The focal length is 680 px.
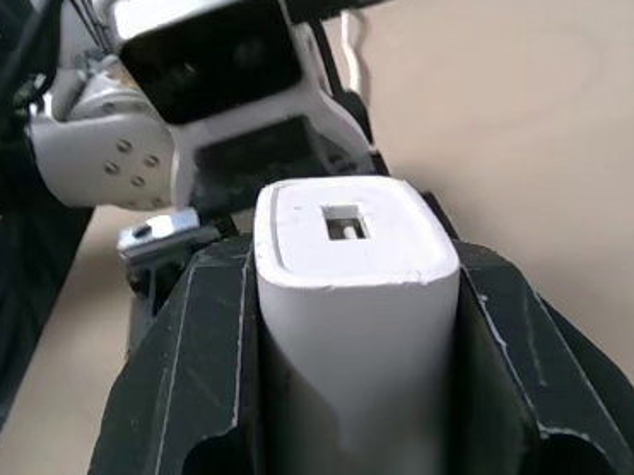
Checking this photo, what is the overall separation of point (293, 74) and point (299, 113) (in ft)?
0.042

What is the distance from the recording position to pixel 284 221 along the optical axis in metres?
0.081

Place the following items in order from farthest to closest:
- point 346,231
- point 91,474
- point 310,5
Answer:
point 310,5, point 346,231, point 91,474

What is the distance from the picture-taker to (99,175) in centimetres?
28.2

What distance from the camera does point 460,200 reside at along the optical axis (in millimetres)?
288

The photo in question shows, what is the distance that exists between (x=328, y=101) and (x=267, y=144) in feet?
0.066

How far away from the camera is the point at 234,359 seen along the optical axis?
6.4 centimetres

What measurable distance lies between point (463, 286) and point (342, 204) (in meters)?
0.018

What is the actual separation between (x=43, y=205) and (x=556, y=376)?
276mm

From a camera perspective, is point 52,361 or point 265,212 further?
point 52,361

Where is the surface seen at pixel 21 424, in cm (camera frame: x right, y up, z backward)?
(-10.7, -6.7, -24.2)

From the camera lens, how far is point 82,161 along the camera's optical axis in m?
0.277

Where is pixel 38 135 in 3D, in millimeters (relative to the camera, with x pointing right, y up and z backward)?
(-114, 42, -269)

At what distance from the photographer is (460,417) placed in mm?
74

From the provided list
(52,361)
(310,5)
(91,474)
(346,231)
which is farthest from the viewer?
(52,361)

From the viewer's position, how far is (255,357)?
0.219ft

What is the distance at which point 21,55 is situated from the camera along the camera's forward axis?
0.583ft

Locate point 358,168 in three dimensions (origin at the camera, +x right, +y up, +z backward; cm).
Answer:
(1.1, 1.9, -18.9)

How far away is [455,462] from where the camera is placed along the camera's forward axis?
0.249 feet

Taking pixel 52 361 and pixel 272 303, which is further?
pixel 52 361

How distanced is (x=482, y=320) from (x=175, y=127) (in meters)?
0.117

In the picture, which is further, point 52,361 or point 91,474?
point 52,361
